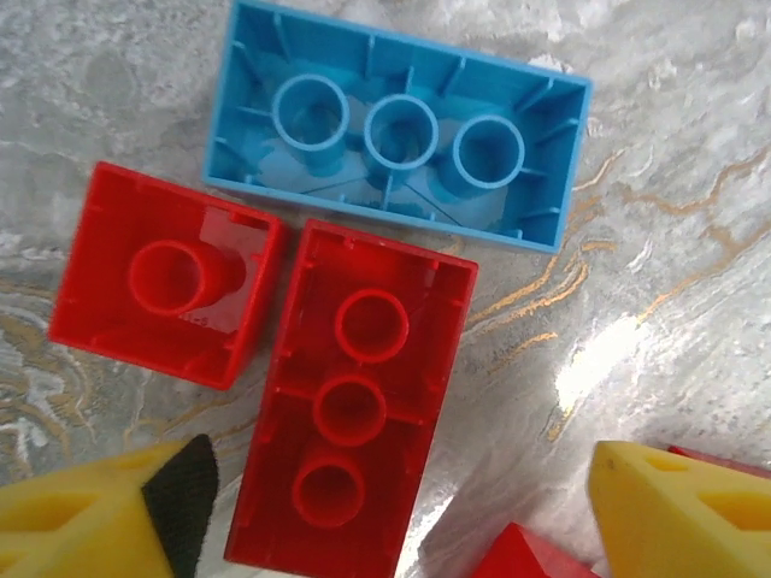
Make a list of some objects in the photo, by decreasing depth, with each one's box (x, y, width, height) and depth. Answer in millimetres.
1. blue toy brick: [204, 0, 388, 253], 98 mm
2. red toy brick: [48, 163, 236, 226], 90 mm
3. red toy brick: [225, 220, 252, 358], 87 mm

